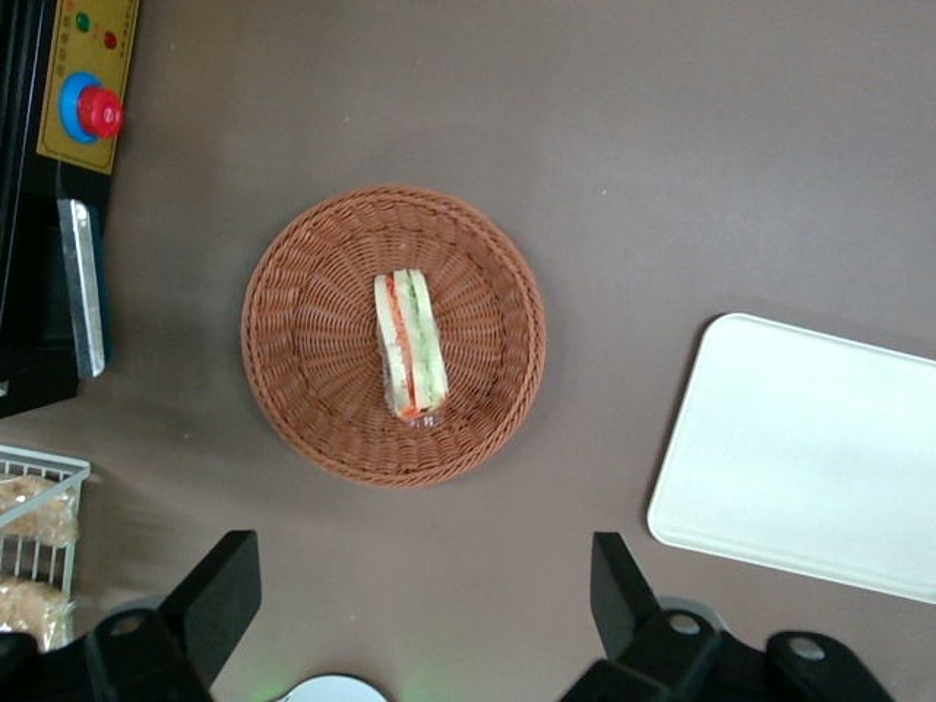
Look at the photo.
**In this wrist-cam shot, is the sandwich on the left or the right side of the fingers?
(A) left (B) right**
A

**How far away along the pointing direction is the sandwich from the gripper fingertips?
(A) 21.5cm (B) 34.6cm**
B

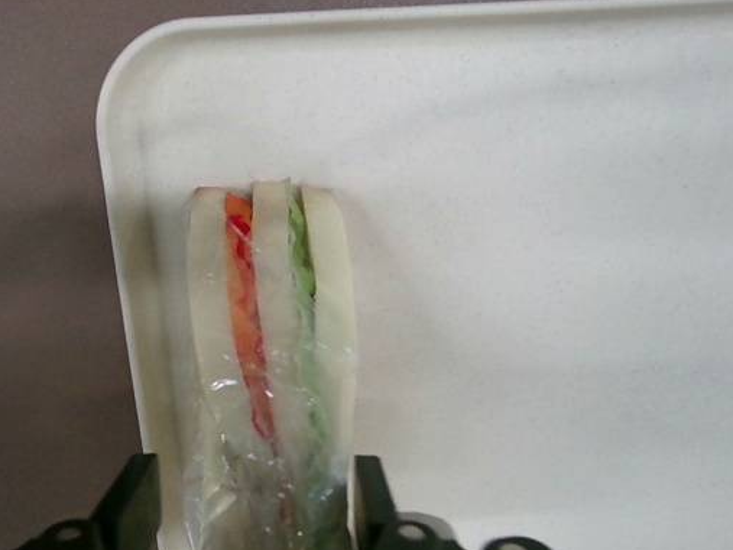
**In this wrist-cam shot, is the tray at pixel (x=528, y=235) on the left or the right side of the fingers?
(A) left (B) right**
B

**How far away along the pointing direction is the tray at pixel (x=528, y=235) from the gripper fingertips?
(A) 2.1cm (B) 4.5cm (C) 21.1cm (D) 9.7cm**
B

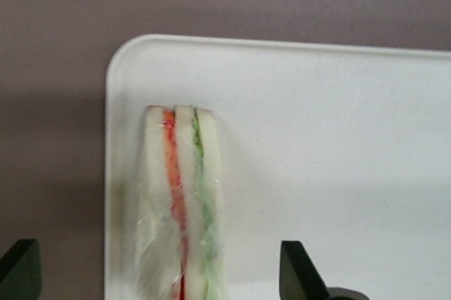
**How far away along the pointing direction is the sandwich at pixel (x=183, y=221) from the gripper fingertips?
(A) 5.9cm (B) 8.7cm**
B

